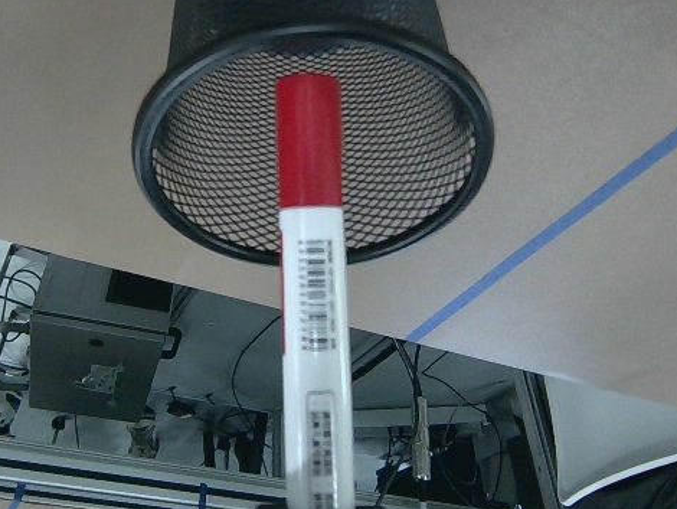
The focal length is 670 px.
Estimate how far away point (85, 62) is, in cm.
27.8
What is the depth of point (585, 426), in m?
1.064
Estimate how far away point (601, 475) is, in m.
1.003
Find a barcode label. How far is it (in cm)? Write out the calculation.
Location: (316, 253)
Edge pixels: (314, 239), (318, 350)
Apparent size = sqrt((318 - 314)^2 + (350 - 239)^2) = 111 px
Real size ≈ 2.3 cm
Distance from the camera = focal length * real size / apparent size = 670 * 2.3 / 111 = 13.9 cm
